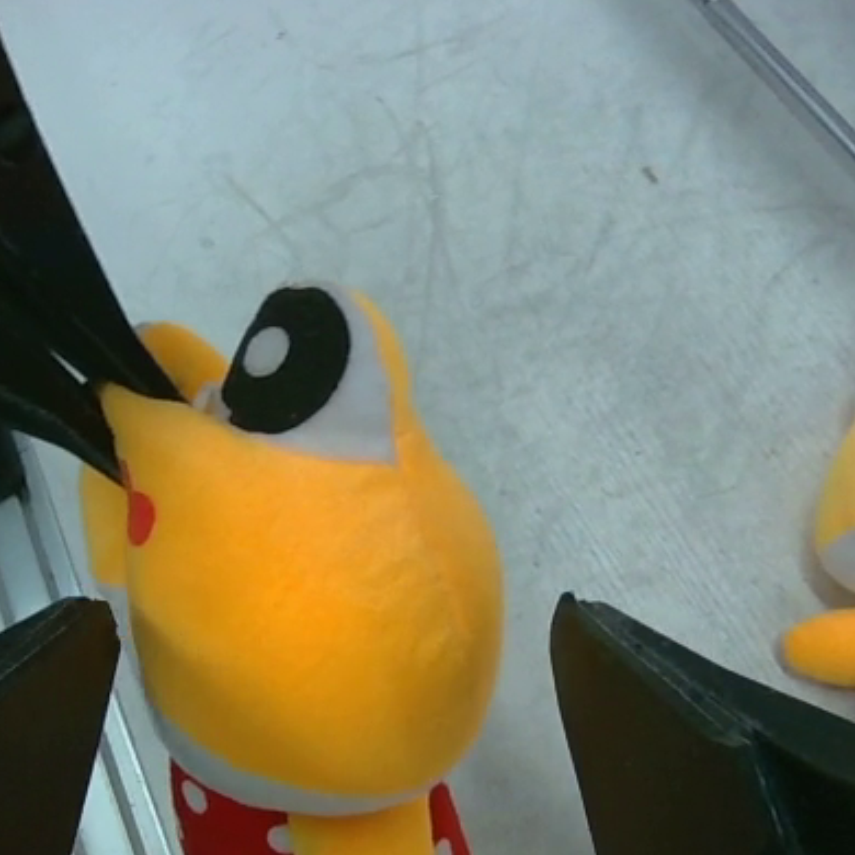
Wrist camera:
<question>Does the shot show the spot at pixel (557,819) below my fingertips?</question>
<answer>yes</answer>
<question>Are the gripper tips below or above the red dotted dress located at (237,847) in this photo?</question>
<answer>above</answer>
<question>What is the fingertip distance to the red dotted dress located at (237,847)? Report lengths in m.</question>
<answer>about 0.064 m</answer>
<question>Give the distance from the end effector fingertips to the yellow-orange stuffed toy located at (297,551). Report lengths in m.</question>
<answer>about 0.016 m</answer>
